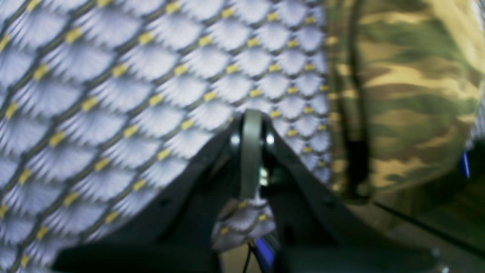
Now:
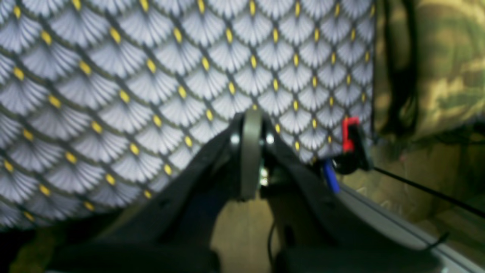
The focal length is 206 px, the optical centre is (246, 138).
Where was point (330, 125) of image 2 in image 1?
hidden
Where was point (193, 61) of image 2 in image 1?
[148, 157]
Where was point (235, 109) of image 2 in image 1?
hidden
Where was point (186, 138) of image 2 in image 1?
hidden
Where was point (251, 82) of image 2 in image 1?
hidden
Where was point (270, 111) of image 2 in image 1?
hidden
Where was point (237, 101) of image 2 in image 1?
hidden
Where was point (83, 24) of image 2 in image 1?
[21, 136]
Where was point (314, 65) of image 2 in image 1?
hidden
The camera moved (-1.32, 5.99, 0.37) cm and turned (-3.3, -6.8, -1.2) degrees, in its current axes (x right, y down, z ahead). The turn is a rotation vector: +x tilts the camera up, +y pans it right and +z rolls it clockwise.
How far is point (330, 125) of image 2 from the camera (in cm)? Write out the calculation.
Same point in image 1: hidden, so can't triangulate
Depth ≈ 20.3 cm
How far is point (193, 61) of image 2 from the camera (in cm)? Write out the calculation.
Same point in image 1: (148, 157)
Lens distortion: small
Corrected for the turn = (148, 157) rotated by (3.3, 6.8, 1.2) degrees = (177, 143)
Shift in y = 143 - 61 = 82 px
Pixels from centre = 143 - 138 = 5 px
Depth = (focal length * move down - pixels from centre * move ahead) / shift = (206 * 5.99 - 5 * 0.37) / 82 = (1233.94 - 1.85) / 82 = 1232.09 / 82 = 15.0 cm
